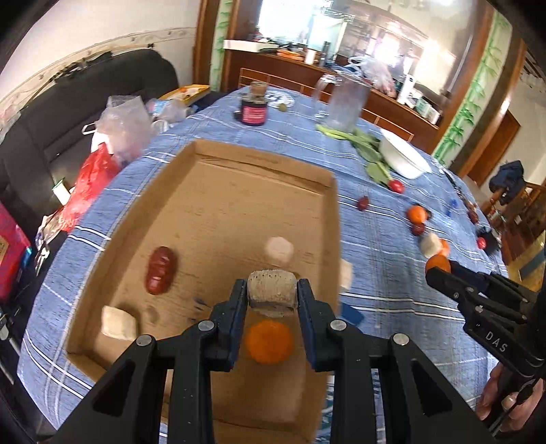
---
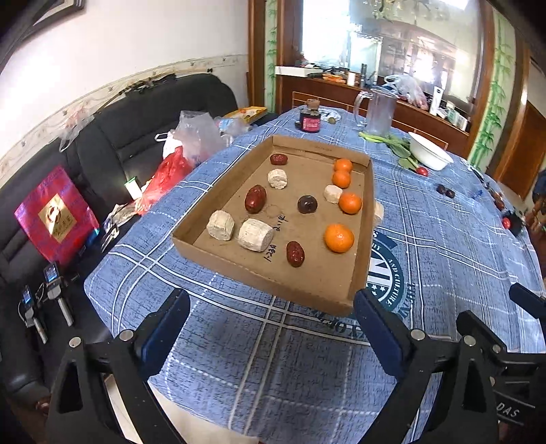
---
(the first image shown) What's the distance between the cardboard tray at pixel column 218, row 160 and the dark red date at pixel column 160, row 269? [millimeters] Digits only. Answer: 184
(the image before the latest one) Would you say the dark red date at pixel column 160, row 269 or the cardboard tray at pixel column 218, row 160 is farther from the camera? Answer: cardboard tray
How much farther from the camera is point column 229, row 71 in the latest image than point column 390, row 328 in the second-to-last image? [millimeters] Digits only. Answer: 1091
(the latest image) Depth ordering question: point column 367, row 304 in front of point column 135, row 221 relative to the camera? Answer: yes
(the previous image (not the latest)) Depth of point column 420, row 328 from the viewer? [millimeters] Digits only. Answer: 195
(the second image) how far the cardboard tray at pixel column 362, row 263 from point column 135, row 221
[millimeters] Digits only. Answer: 809
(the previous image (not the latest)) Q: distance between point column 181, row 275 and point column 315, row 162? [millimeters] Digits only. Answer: 247
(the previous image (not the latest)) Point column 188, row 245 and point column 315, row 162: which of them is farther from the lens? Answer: point column 315, row 162
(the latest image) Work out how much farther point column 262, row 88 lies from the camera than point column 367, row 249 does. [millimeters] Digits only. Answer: 1154
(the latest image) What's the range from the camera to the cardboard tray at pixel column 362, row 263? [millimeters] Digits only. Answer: 211
